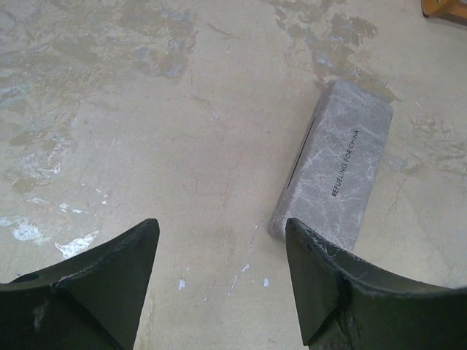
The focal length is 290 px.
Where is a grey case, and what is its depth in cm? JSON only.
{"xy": [328, 186], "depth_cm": 23.6}
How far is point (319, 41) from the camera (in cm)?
30.9
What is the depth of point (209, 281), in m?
0.234
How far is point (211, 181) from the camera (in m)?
0.251
